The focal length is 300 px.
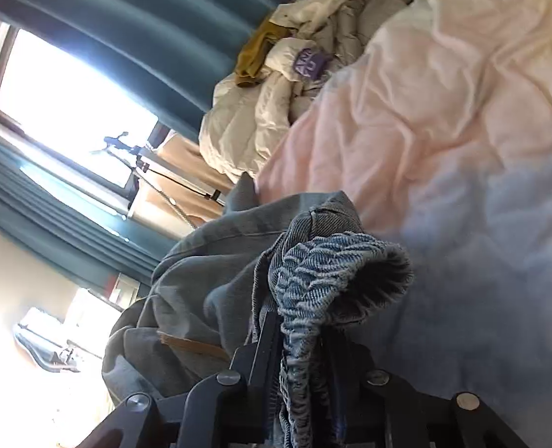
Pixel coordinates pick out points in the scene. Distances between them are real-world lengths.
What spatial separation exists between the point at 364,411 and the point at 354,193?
0.22 metres

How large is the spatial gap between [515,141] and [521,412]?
0.571 ft

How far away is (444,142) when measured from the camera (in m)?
0.21

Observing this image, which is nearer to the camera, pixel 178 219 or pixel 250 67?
pixel 250 67

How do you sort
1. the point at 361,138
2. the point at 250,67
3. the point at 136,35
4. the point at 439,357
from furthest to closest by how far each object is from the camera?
the point at 136,35 > the point at 250,67 > the point at 361,138 > the point at 439,357

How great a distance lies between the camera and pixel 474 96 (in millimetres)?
195

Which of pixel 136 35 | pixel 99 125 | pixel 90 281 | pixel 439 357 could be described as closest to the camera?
pixel 439 357

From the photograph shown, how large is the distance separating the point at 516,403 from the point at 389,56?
0.36 metres

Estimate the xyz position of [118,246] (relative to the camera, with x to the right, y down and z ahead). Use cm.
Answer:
(-95.4, 12.3, 164.4)

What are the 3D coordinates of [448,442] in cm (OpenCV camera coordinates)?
(4.2, 5.5, 5.1)

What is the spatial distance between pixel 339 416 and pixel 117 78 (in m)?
1.52

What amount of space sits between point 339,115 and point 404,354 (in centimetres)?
27.6

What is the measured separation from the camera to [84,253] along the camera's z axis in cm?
170.0

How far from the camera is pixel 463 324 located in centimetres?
13.4

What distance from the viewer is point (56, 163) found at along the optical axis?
1479 millimetres

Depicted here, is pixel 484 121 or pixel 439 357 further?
pixel 484 121

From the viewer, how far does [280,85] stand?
84.7cm

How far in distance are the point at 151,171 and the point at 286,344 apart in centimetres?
129.1

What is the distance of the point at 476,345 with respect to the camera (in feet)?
0.40

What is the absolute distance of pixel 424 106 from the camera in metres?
0.23

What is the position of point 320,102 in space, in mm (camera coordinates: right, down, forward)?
(61, -174, 399)

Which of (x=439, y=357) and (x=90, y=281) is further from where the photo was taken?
(x=90, y=281)

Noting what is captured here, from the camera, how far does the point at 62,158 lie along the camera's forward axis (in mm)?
1493
